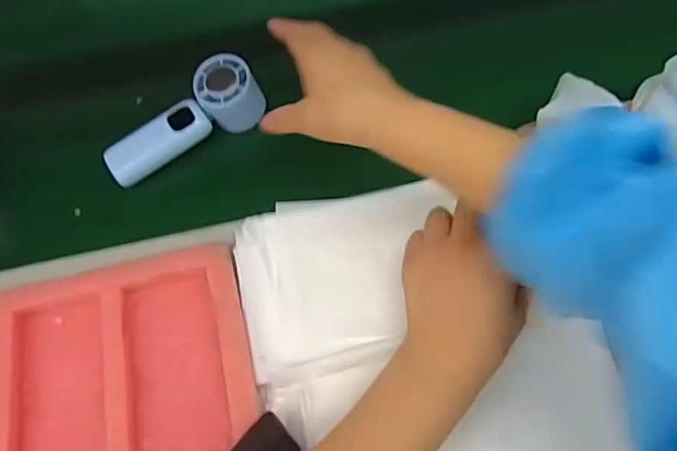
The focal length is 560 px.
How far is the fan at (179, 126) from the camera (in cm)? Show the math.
Edges: (102, 158), (256, 81)
True size ≈ 16.1 cm
Apparent size = √((256 - 102)² + (158 - 81)²) = 172 px
Depth = focal length × true size / apparent size = 560 × 16.1 / 172 = 52.4 cm
